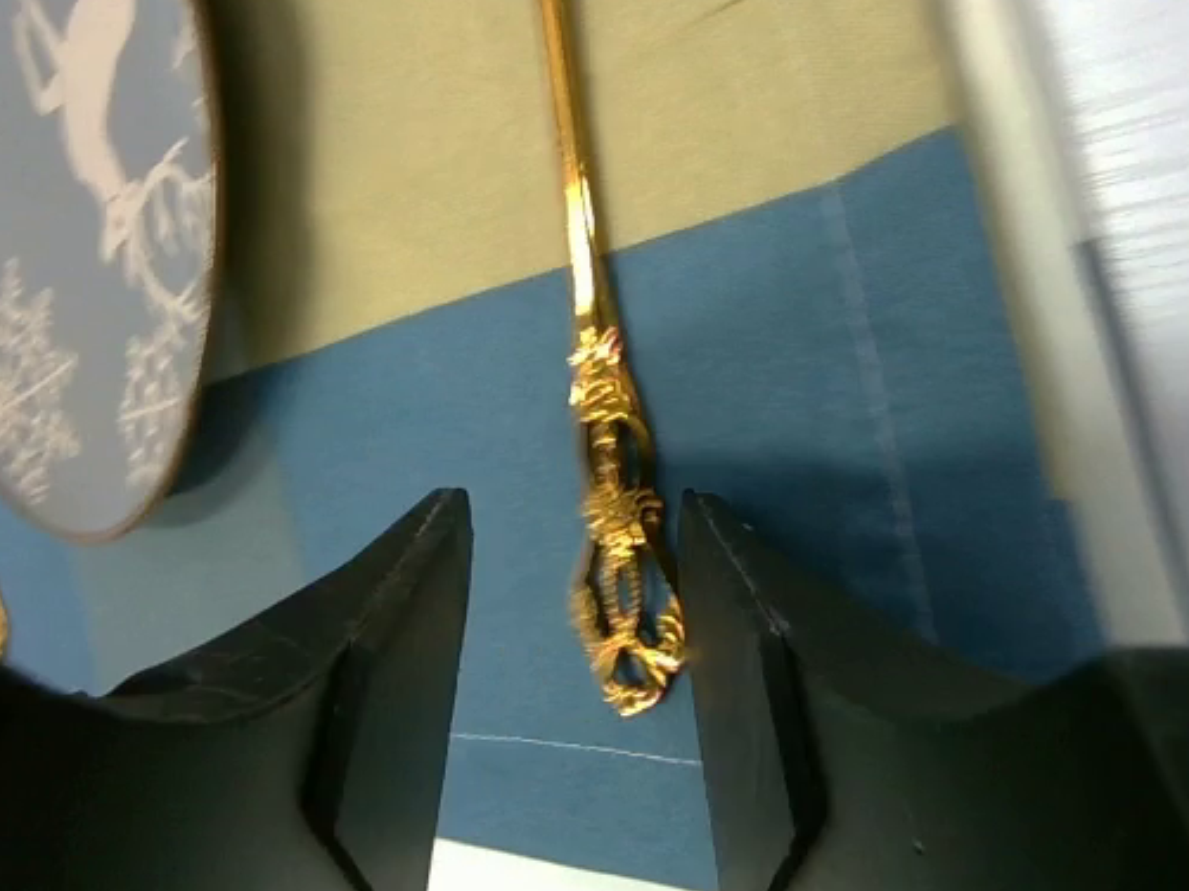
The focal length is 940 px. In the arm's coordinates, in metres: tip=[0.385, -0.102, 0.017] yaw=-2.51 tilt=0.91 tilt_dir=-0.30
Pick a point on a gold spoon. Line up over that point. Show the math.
Gold spoon: at (635, 648)
Spot straight below the gripper: (606, 495)
Offset right in the image: about 0.006 m
Offset up in the image: about -0.026 m
Image right, in the arm's axes = (cos(yaw), sin(yaw)) = (cos(-2.51), sin(-2.51)) = (-0.807, -0.590)
Image up, in the arm's axes = (-sin(yaw), cos(yaw)) = (0.590, -0.807)
Move = offset right * image right + offset up * image up = 0.006 * (-0.807, -0.590) + (-0.026) * (0.590, -0.807) = (-0.020, 0.017) m
Goal = tip + move = (0.385, -0.102) + (-0.020, 0.017) = (0.365, -0.085) m
Length of the move = sqrt((-0.020)^2 + 0.017^2) = 0.026 m
Lined up to begin with (within 0.02 m)? 0.026 >= 0.02, so no
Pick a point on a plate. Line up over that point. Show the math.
Plate: at (41, 110)
Spot straight below the gripper: (606, 495)
Offset right in the image: about -0.195 m
Offset up in the image: about 0.078 m
Image right, in the arm's axes = (cos(yaw), sin(yaw)) = (cos(-2.51), sin(-2.51)) = (-0.807, -0.590)
Image up, in the arm's axes = (-sin(yaw), cos(yaw)) = (0.590, -0.807)
Move = offset right * image right + offset up * image up = -0.195 * (-0.807, -0.590) + 0.078 * (0.590, -0.807) = (0.203, 0.052) m
Goal = tip + move = (0.385, -0.102) + (0.203, 0.052) = (0.588, -0.050) m
Length of the move = sqrt(0.203^2 + 0.052^2) = 0.210 m
Lined up to begin with (within 0.02 m)? 0.210 >= 0.02, so no
